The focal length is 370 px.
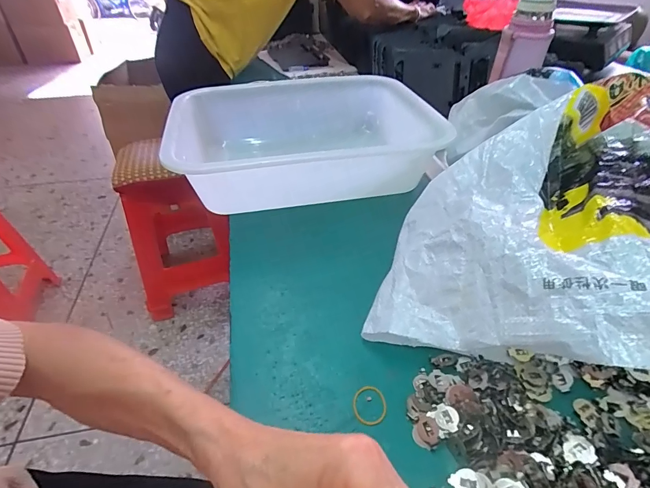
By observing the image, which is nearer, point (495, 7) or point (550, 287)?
point (550, 287)

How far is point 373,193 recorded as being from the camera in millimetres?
526

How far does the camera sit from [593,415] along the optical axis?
286 mm

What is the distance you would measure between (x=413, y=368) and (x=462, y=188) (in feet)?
0.607

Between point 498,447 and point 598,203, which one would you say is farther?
point 598,203

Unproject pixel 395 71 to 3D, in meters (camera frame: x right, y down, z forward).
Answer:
(0.149, -0.364, 0.783)

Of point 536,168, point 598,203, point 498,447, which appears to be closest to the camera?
point 498,447

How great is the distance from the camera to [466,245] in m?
0.317

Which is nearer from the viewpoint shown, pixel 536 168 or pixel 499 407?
pixel 499 407

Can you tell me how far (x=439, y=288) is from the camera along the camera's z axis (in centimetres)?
32.1

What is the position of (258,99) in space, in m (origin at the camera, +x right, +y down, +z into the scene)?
(-0.118, -0.258, 0.660)

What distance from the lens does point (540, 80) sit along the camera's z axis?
432 mm

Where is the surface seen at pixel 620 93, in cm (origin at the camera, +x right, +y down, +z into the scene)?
(34.8, -17.6, 43.5)

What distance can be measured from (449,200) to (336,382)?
8.02 inches

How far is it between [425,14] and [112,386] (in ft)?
3.957

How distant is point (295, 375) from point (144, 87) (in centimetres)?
148.6

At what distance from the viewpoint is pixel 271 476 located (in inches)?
6.84

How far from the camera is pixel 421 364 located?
32.1 centimetres

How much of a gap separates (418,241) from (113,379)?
0.899 feet

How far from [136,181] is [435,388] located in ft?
3.479

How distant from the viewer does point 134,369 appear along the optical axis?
10.16 inches

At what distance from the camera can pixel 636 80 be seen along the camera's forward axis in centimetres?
42.1

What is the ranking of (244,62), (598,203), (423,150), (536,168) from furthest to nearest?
(244,62)
(423,150)
(536,168)
(598,203)
